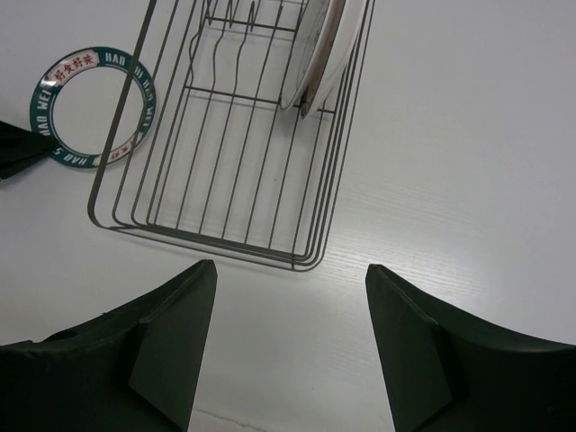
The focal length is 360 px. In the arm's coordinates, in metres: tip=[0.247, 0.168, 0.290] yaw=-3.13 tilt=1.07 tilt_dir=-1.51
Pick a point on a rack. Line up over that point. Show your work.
Rack: pixel (232, 177)
Going straight down, the gripper lands at: (310, 287)
Gap right in the picture ≈ -0.102 m
Gap up in the picture ≈ 0.145 m
Picture right, in the arm's axes = (cos(yaw), sin(yaw)) = (cos(-3.13), sin(-3.13)) = (-1.000, -0.012)
Picture up, in the arm's axes = (-sin(yaw), cos(yaw)) = (0.012, -1.000)
Move = gap right · picture right + gap up · picture up = -0.102 · (-1.000, -0.012) + 0.145 · (0.012, -1.000) = (0.104, -0.144) m
Goal = tip + move = (0.247, 0.168) + (0.104, -0.144) = (0.351, 0.024) m
Length of the move = √(0.104² + (-0.144)²) = 0.178 m
Lined up already (within 0.02 m)? 0.178 ≥ 0.02, so no
